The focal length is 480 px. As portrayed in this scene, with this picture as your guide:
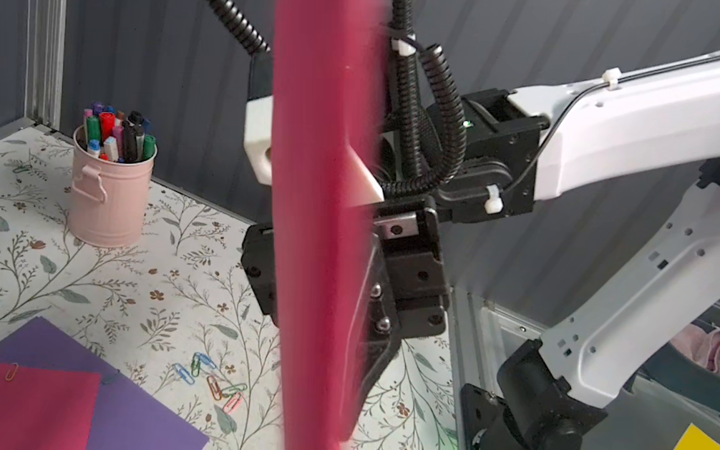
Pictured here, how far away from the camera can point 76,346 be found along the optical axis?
1.450 ft

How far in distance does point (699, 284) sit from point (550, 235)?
1.151 ft

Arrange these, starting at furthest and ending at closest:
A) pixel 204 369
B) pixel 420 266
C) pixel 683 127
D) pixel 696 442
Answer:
pixel 696 442 > pixel 204 369 > pixel 683 127 > pixel 420 266

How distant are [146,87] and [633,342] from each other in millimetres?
696

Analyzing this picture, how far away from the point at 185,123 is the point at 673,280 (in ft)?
2.111

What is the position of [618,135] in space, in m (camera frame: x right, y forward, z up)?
(0.160, 0.334, 0.053)

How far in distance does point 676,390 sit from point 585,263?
0.254 meters

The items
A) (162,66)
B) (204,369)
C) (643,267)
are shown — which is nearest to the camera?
(643,267)

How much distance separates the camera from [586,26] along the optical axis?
640mm

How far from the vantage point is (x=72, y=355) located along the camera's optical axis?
1.418 feet

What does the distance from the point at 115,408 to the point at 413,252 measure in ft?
1.085

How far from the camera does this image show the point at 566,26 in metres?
0.643

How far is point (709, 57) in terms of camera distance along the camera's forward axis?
14.92 inches

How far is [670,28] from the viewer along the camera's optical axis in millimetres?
636

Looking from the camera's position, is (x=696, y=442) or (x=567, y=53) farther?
(x=696, y=442)

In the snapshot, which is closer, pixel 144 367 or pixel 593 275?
pixel 144 367

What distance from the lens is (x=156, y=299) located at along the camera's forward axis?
0.533 metres

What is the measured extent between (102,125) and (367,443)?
43.4 cm

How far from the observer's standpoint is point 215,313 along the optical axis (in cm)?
55.5

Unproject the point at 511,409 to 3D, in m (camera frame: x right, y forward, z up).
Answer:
(0.150, 0.520, -0.178)

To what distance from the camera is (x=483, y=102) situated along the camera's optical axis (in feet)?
1.177

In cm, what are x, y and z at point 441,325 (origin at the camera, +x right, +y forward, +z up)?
(4.2, 26.7, -5.1)

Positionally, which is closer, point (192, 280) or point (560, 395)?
point (560, 395)
